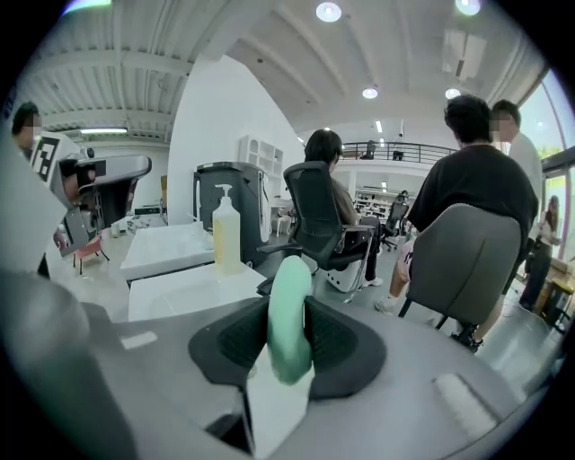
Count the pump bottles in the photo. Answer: There is one pump bottle.
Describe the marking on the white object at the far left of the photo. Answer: A black square with white marks
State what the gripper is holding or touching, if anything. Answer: The gripper is holding a pale green, rounded oblong object.
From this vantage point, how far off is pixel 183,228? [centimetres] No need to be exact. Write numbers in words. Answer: ninety centimetres
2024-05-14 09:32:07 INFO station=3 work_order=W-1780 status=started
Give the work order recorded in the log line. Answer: W-1780
